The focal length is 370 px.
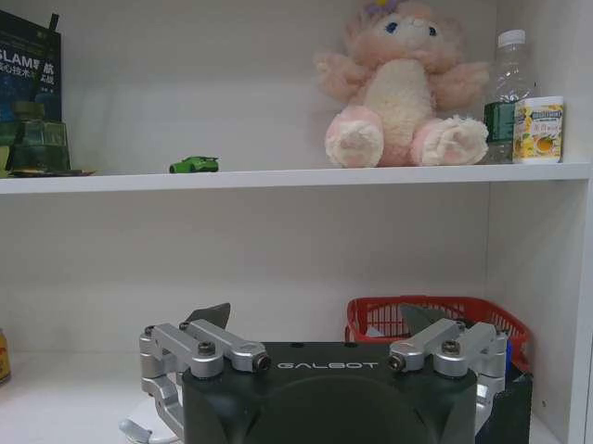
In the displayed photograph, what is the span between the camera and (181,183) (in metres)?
0.43

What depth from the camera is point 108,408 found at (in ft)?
1.78

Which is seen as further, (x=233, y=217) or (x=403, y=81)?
(x=233, y=217)

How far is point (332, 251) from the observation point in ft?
2.18

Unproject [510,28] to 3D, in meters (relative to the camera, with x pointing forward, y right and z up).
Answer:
(0.553, 0.325, 0.294)

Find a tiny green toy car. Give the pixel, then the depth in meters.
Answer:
(194, 163), 0.490 meters

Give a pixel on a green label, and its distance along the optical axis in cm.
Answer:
(499, 121), 49.0 cm

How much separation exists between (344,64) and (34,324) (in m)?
0.76

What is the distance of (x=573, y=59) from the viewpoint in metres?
0.42

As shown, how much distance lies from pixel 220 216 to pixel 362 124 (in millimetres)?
347

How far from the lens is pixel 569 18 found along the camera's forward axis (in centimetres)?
42.7

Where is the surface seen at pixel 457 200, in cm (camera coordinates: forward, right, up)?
(63.9, 28.3, 3.7)

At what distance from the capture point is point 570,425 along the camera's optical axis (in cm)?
43.3

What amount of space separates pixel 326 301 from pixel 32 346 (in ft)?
1.97

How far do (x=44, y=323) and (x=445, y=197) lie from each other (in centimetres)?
80.7

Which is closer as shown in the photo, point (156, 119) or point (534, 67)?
point (534, 67)

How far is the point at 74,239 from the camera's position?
69.5 cm

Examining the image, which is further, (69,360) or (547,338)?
(69,360)

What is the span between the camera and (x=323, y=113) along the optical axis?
0.64 metres
